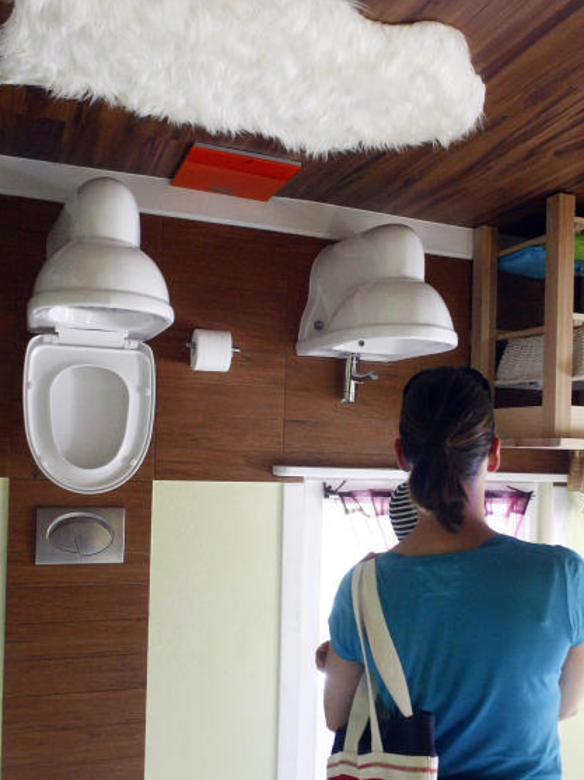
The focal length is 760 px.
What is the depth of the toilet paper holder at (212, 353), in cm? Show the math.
Edges: (190, 350), (235, 350)
Actual size ≈ 12.2 cm
Size in the image = 235 - 190 = 45 px
Depth = focal length · actual size / size in the image = 760 · 12.2 / 45 = 206.0 cm
